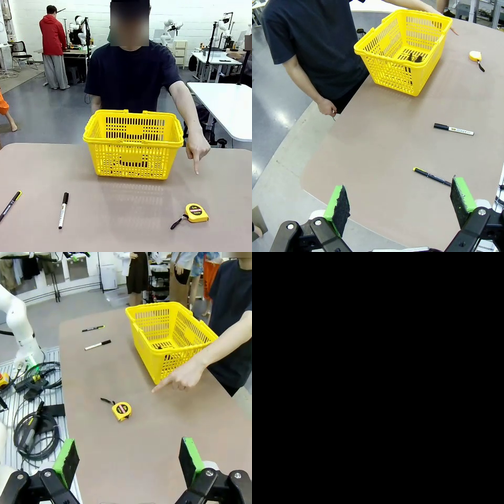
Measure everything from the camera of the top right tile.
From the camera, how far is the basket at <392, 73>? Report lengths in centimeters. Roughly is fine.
62 cm
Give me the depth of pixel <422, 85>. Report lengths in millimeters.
666 mm
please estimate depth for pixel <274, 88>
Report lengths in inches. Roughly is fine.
91 in
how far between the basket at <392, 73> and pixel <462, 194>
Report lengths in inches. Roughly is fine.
22 in
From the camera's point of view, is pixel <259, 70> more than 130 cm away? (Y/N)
Y
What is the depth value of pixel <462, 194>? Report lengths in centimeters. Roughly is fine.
10 cm
